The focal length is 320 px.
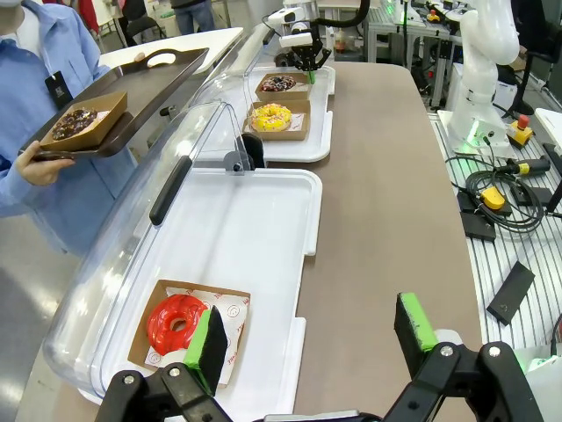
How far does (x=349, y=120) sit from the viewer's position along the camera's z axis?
2.491ft

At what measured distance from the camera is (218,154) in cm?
63.3

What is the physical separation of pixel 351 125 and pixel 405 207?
0.287 meters

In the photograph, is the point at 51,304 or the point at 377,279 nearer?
the point at 377,279

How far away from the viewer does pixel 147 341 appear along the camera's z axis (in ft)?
1.251

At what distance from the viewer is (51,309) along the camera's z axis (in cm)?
136.6

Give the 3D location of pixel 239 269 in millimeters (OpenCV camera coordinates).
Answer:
(-52, 75, 458)

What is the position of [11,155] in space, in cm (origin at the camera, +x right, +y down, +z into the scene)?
(-53.5, -12.7, 48.1)

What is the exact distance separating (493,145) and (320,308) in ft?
2.928

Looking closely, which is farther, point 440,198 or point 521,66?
point 521,66

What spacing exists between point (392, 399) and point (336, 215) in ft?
1.023

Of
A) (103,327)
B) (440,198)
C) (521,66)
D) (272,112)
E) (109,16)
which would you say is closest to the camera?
(103,327)

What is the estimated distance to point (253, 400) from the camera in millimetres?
330

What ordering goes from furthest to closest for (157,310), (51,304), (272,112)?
1. (51,304)
2. (272,112)
3. (157,310)

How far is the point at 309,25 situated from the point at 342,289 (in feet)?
2.100

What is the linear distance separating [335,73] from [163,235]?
2.540 feet

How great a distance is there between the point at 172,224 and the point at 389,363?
0.397 metres

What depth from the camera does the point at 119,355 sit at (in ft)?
1.207

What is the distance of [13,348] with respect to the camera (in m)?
1.178

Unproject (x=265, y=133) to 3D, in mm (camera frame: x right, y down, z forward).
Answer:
(-20, -183, 675)

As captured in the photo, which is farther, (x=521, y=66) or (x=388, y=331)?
(x=521, y=66)

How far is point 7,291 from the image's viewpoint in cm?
141.8

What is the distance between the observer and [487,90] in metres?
0.771
